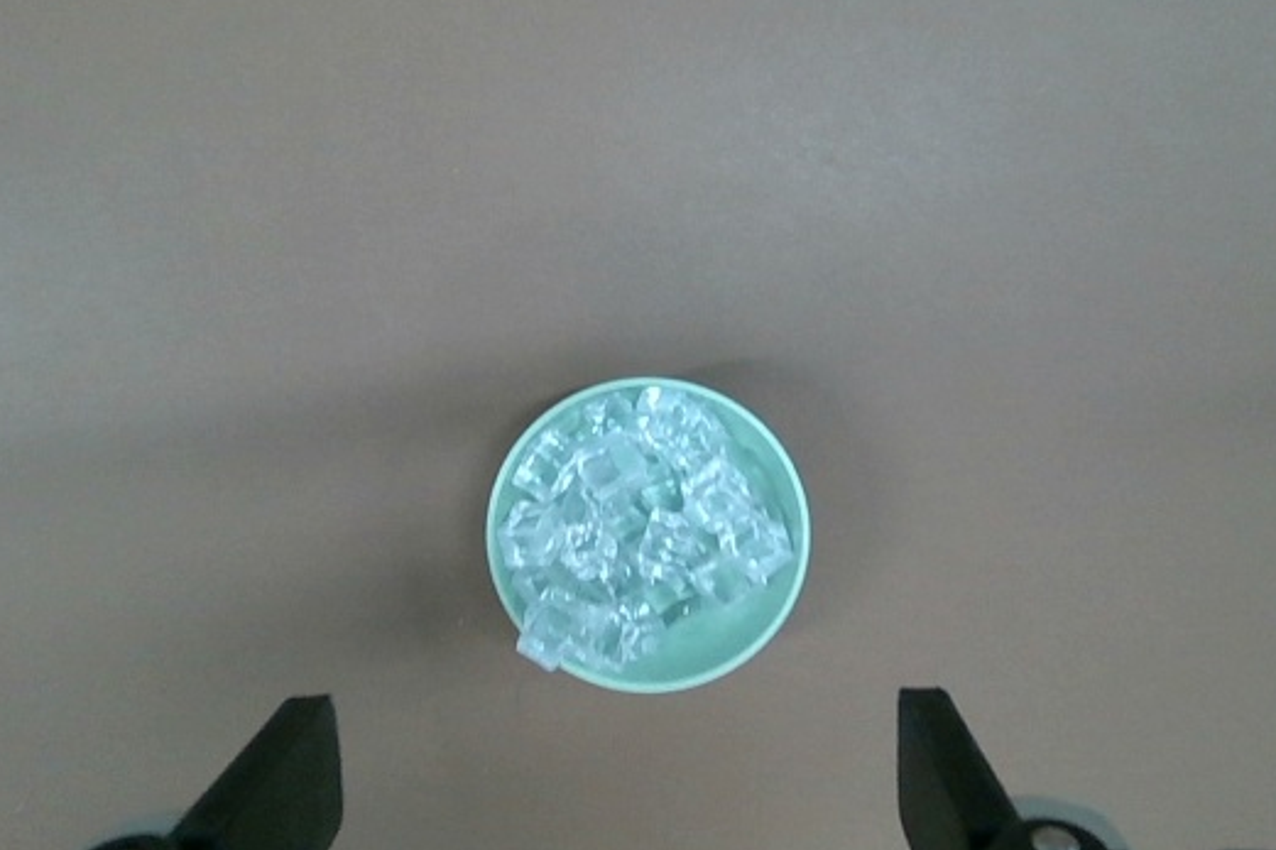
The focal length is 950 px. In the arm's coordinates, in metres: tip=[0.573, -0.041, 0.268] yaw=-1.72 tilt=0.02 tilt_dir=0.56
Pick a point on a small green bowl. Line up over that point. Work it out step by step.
Small green bowl: at (711, 643)
Where the gripper would land: (659, 445)
Offset right in the picture ~ 0.022 m
Offset up in the picture ~ -0.083 m
Picture right, in the arm's axes = (cos(yaw), sin(yaw)) = (cos(-1.72), sin(-1.72)) = (-0.149, -0.989)
Picture up, in the arm's axes = (-sin(yaw), cos(yaw)) = (0.989, -0.149)
Move = offset right * picture right + offset up * picture up = 0.022 * (-0.149, -0.989) + (-0.083) * (0.989, -0.149) = (-0.085, -0.009) m
New position = tip + move = (0.573, -0.041) + (-0.085, -0.009) = (0.488, -0.050) m
Length of the move = sqrt((-0.085)**2 + (-0.009)**2) = 0.085 m
Lined up to begin with (within 0.02 m)? 0.085 >= 0.02, so no
